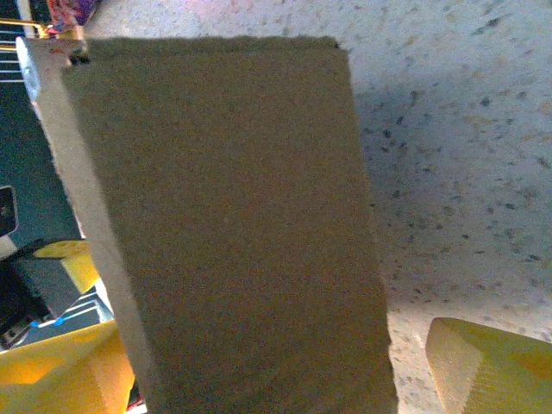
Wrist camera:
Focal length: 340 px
How far from the camera would you say the spot at x=296, y=356 is, in cm?
=> 7.4
how far the spot at x=339, y=94 from the spot at x=420, y=233
Give it in cm.
=> 7.0
Which object, the spot at x=113, y=360 or the spot at x=420, y=233, has more distance to the camera?
=> spot at x=420, y=233
What's the camera's distance to the spot at x=397, y=294, in cm?
=> 13.6
The spot at x=339, y=94 and the spot at x=411, y=116: which of them is farther from the lens?
=> spot at x=411, y=116
Check: the spot at x=515, y=225 nearer than 8 centimetres to camera? Answer yes or no.
=> no
Give an estimate of the distance between the spot at x=296, y=356 and the spot at x=113, y=360. Give it in cm.
=> 4.4
